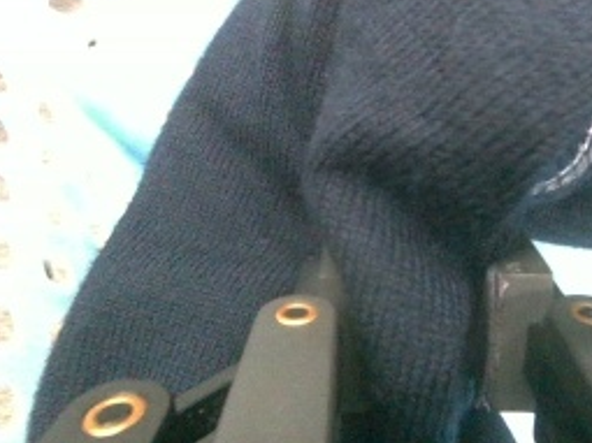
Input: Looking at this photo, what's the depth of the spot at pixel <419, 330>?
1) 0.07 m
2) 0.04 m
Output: 1) 0.07 m
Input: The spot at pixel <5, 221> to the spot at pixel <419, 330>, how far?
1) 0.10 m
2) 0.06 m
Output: 1) 0.10 m
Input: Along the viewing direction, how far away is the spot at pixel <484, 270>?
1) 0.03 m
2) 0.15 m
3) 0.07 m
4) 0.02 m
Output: 3) 0.07 m
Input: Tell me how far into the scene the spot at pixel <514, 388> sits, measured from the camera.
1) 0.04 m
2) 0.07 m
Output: 2) 0.07 m
